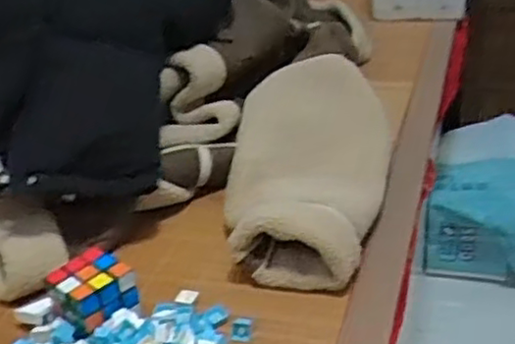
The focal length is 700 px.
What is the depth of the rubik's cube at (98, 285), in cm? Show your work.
Endpoints: (58, 312), (131, 268)
Actual size ~ 8.0 cm
Size in pixels = sqrt((131 - 58)**2 + (312 - 268)**2) = 85 px
Distance = focal length * actual size / size in pixels = 700 * 8.0 / 85 = 65.9 cm
